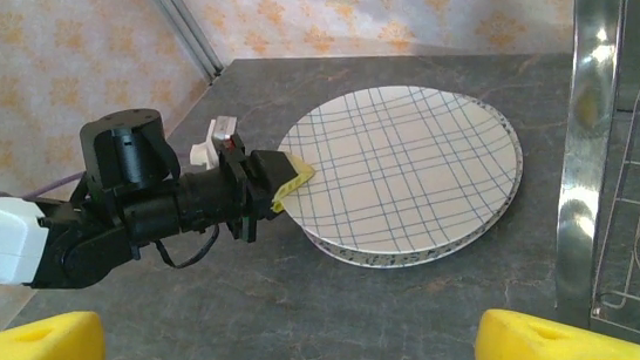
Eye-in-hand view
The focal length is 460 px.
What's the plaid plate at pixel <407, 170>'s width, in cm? 22.0
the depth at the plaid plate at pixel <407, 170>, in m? 0.512
